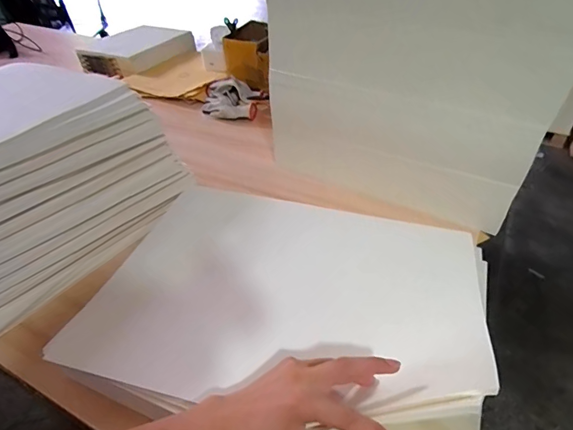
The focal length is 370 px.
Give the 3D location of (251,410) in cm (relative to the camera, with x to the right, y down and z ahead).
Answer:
(-3.3, 18.4, 34.4)

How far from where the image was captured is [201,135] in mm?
1096

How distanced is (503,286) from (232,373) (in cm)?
158.8

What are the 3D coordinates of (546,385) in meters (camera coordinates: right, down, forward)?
(0.930, 0.611, 1.246)

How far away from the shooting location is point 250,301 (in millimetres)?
524

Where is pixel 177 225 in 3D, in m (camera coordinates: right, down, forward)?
(-0.183, 0.018, 0.625)

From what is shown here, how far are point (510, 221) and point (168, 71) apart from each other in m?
1.877

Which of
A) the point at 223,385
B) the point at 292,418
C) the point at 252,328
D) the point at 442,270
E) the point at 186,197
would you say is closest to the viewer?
the point at 292,418

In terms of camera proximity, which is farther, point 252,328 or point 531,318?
point 531,318

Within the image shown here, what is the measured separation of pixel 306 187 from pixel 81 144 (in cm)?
48.4

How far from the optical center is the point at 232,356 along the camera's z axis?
0.456 metres

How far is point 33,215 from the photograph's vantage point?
60.4cm

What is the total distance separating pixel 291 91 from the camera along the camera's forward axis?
80.0 centimetres

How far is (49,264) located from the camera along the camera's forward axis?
0.630m

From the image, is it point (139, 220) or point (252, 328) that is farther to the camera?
point (139, 220)

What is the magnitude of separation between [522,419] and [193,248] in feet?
4.202

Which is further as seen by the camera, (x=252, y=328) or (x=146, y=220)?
(x=146, y=220)

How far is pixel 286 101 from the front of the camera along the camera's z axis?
820 millimetres

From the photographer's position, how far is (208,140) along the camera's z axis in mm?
1082

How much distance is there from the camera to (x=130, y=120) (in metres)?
0.697

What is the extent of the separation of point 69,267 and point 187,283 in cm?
26.1

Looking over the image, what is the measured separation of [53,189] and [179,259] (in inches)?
9.72

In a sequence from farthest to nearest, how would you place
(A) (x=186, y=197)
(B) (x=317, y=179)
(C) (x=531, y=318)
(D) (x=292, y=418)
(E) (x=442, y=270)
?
(C) (x=531, y=318) > (B) (x=317, y=179) > (A) (x=186, y=197) > (E) (x=442, y=270) > (D) (x=292, y=418)
